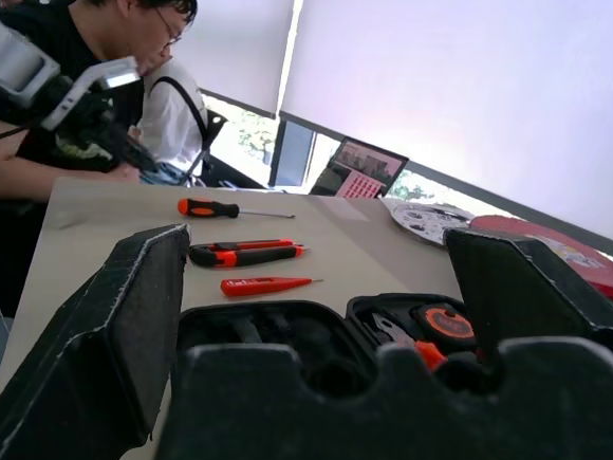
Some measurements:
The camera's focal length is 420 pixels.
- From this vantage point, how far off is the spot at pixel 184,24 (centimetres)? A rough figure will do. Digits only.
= 86
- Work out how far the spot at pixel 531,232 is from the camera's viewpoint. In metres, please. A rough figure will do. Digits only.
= 0.59
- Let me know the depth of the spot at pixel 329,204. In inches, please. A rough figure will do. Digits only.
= 29
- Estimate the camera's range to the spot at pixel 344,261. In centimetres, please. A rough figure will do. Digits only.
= 53
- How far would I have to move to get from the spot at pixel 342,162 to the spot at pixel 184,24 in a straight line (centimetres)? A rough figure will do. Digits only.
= 57
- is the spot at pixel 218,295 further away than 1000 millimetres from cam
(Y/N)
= N.
